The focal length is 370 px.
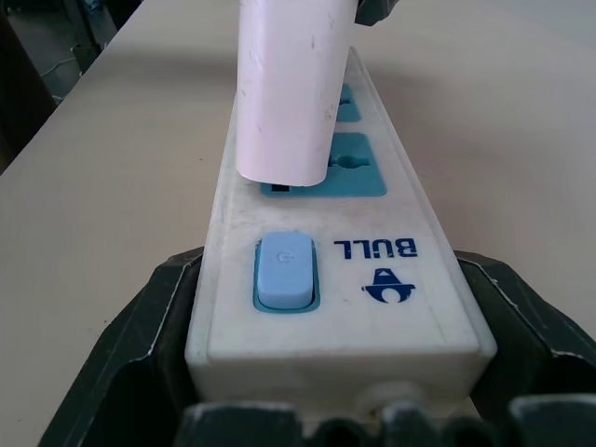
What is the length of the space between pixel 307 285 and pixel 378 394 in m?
0.02

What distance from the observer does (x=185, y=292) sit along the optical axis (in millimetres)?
71

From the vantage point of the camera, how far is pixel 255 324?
6.4 centimetres

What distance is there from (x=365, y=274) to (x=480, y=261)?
2.7 cm

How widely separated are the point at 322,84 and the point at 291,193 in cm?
2.7

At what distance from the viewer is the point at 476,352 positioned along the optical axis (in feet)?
0.20

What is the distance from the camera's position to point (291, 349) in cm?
6.1

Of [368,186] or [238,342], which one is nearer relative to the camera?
[238,342]

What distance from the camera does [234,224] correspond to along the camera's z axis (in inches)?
3.20

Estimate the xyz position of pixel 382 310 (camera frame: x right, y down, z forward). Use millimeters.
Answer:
(16, 16, 66)

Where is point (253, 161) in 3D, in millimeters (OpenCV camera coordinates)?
(-8, -13, 79)

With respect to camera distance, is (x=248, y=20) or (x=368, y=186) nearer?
(x=248, y=20)

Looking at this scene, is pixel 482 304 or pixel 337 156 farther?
pixel 337 156

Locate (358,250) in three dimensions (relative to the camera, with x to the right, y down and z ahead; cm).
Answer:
(1.3, 0.6, 7.6)

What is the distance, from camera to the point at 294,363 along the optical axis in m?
0.06

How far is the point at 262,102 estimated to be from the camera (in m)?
0.07

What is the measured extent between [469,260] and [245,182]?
54 millimetres

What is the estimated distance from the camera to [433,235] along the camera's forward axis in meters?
0.08

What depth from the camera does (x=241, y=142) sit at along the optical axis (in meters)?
0.08

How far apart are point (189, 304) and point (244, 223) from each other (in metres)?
0.02
